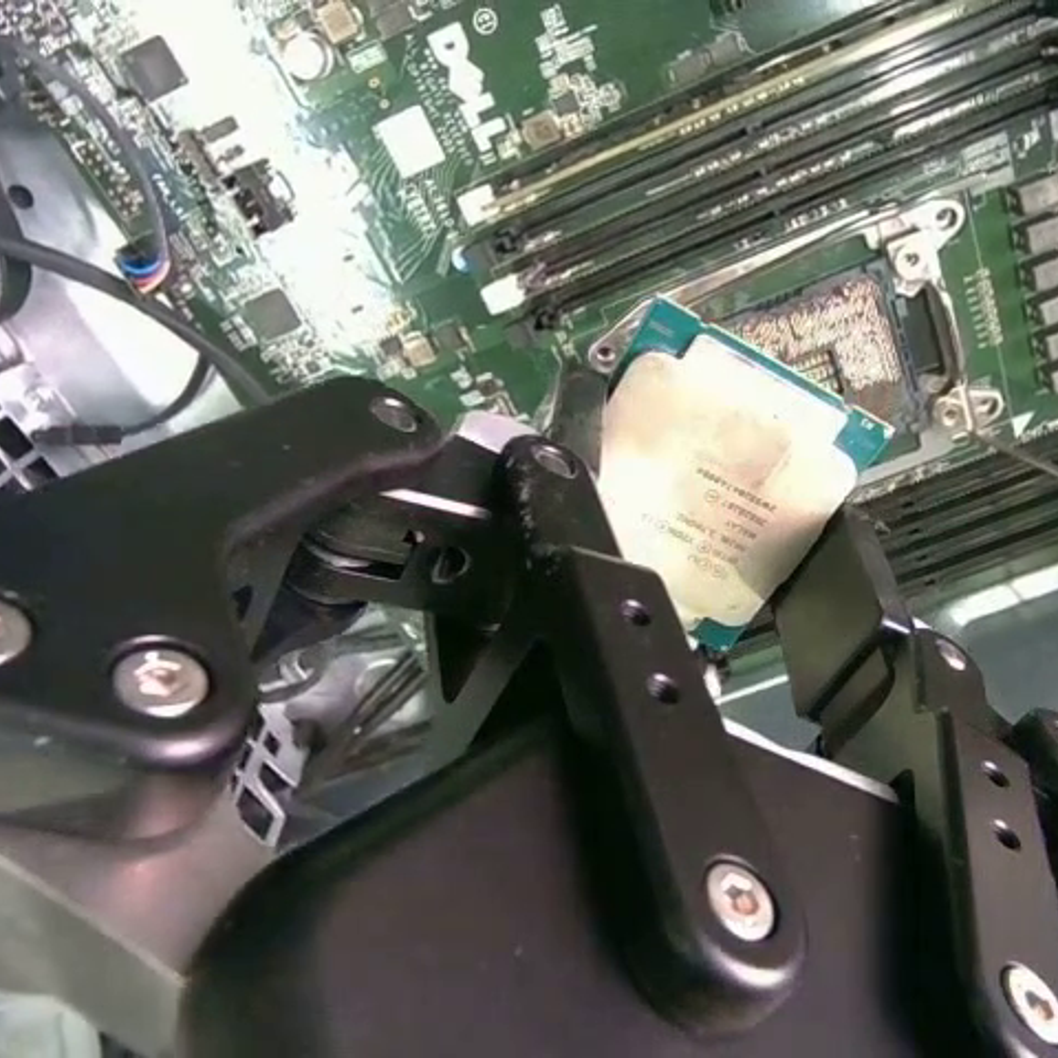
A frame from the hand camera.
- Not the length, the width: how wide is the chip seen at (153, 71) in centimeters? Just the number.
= 1.3
